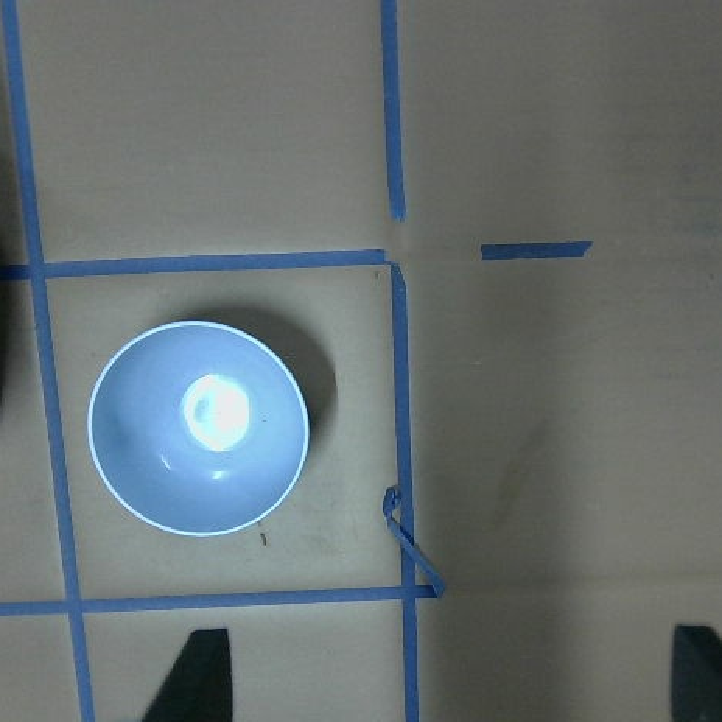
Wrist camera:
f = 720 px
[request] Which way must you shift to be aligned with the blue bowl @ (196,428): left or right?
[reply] left
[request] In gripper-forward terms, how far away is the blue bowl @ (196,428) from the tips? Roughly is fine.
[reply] 13 in
